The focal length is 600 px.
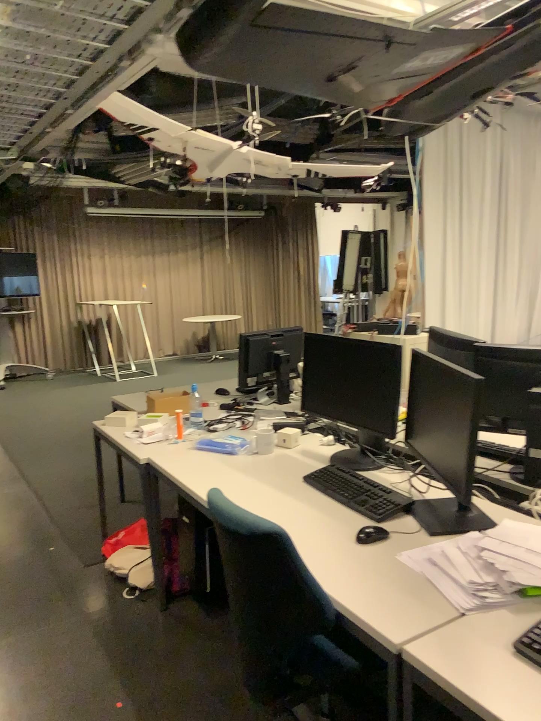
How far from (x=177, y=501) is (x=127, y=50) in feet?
5.67

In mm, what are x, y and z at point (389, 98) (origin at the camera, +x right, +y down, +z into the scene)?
(307, -653, 1539)

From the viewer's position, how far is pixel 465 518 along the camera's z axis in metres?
1.85

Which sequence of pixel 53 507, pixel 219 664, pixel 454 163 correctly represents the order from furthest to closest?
pixel 454 163
pixel 53 507
pixel 219 664

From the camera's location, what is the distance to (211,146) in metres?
2.91

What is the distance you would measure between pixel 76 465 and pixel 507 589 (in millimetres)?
3880

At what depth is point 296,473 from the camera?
2379 mm

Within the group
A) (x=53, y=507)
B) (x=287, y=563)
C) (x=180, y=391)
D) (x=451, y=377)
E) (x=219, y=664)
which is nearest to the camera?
(x=287, y=563)

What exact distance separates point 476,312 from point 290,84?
405cm

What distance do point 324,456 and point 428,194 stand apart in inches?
108

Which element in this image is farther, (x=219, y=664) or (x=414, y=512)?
(x=219, y=664)

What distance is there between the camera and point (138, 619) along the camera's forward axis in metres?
2.67

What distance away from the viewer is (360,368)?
7.81 feet

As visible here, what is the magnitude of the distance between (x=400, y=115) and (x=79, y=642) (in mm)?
2382

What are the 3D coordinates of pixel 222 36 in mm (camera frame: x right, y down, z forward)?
(-63, -424, 803)

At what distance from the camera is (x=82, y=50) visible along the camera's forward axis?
1.64m

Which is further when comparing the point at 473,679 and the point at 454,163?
the point at 454,163

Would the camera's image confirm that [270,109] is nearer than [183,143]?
No

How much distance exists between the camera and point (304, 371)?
2.66 m

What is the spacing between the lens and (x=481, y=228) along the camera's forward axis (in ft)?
15.5

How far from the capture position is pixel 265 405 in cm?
350

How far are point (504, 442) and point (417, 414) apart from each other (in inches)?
18.9

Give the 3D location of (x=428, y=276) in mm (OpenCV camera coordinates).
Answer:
(1266, -610, 4770)
